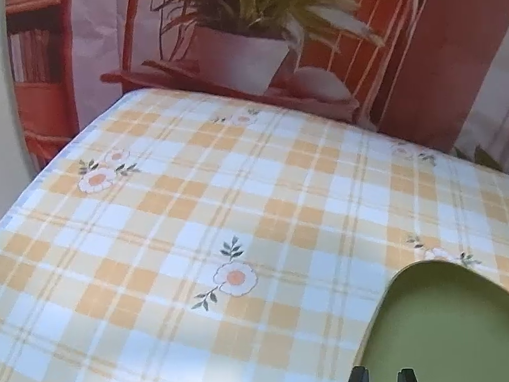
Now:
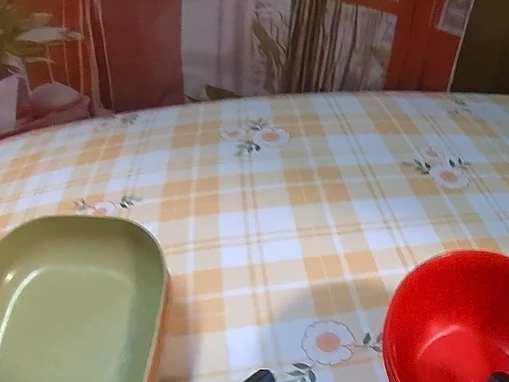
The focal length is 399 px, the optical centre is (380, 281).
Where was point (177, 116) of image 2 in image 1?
[476, 177]
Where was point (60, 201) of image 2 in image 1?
[386, 224]
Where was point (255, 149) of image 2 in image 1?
out of view
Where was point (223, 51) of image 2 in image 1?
[507, 125]
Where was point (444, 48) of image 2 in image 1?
out of view
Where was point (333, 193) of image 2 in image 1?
out of view
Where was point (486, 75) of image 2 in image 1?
out of view
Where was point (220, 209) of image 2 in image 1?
out of view
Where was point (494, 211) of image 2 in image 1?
out of view
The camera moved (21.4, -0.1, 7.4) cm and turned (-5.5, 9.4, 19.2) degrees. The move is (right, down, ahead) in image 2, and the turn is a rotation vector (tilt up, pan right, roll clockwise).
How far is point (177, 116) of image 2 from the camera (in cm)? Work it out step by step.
Match in image 1: (476, 177)
Lens distortion: too large to triangulate
Estimated depth ~ 37.5 cm
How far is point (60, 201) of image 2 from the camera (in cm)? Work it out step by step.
Match in image 1: (386, 224)
Lens distortion: too large to triangulate
Estimated depth ~ 26.6 cm
